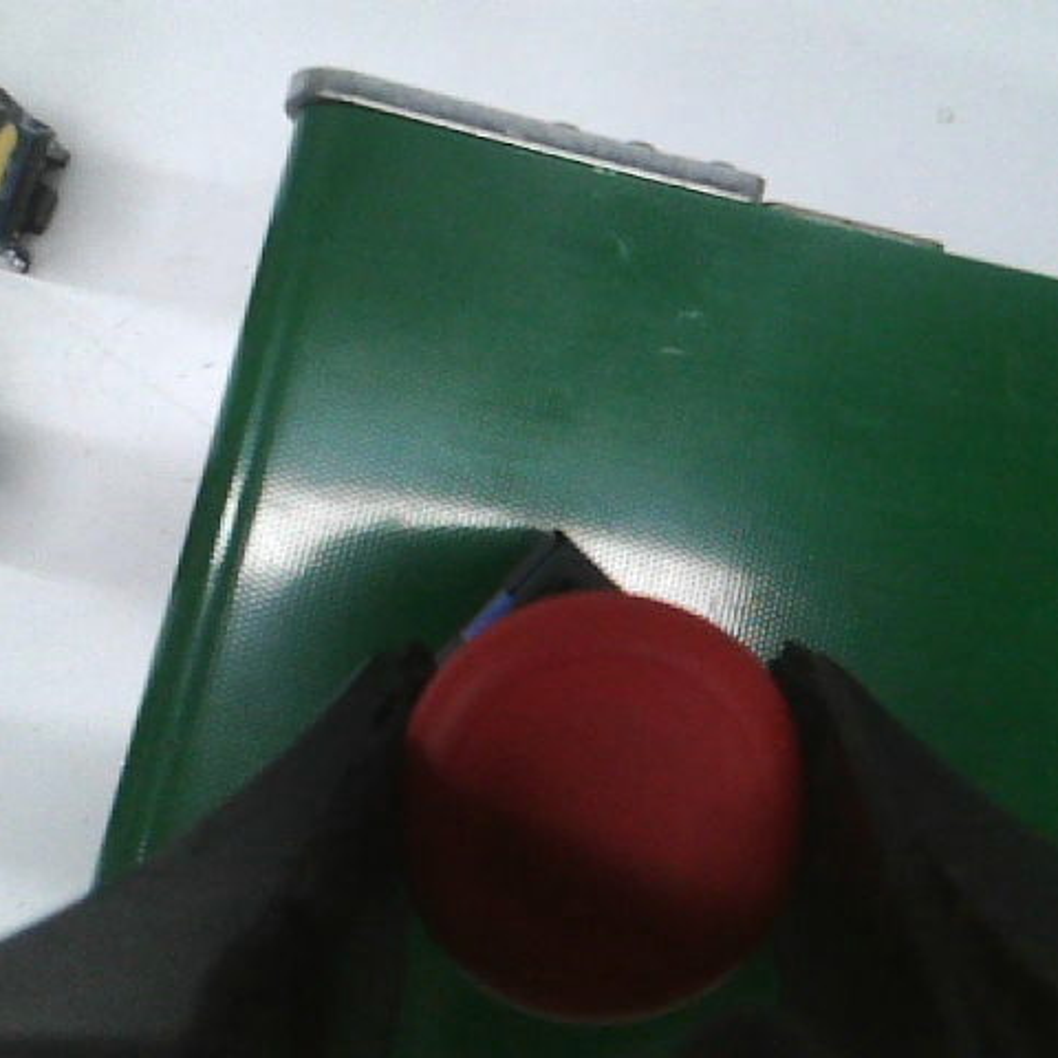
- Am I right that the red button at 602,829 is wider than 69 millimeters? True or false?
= false
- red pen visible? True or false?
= false
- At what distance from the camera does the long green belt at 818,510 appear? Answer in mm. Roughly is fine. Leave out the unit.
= 180
